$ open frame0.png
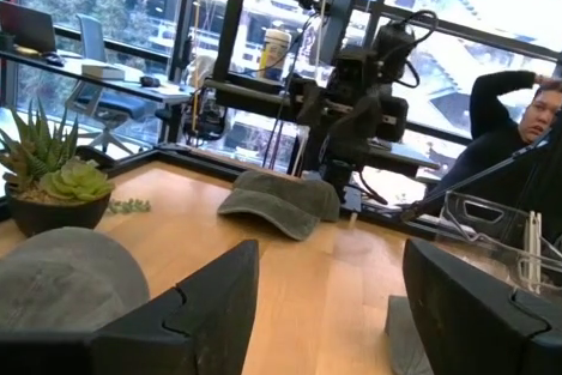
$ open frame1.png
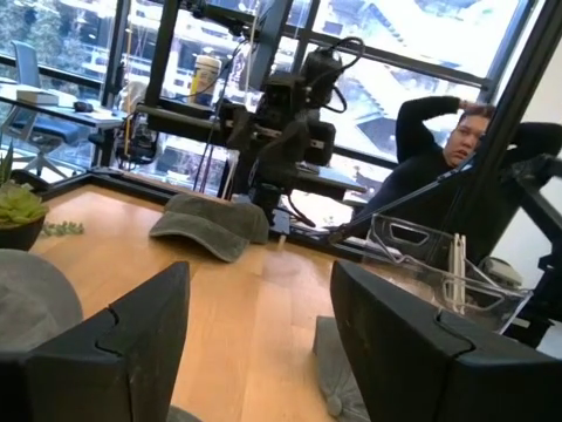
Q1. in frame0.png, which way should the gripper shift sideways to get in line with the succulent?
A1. Left.

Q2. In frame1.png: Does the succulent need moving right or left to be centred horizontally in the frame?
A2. Right.

